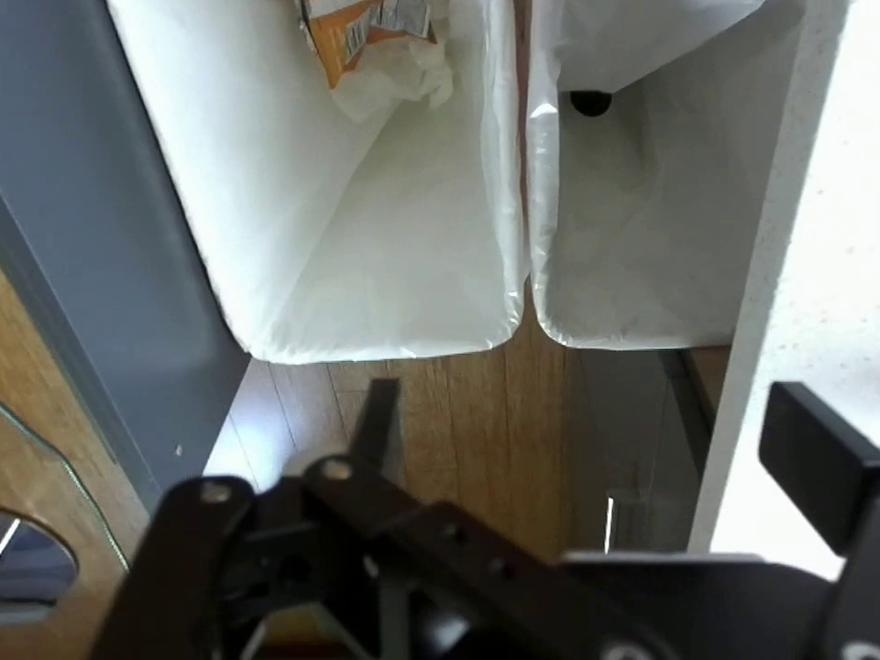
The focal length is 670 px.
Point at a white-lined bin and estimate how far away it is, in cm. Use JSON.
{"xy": [390, 276], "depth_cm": 70.5}
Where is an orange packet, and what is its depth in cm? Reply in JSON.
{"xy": [339, 44], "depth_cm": 82.9}
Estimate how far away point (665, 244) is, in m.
0.703
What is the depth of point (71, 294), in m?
0.410
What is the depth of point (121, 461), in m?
0.469
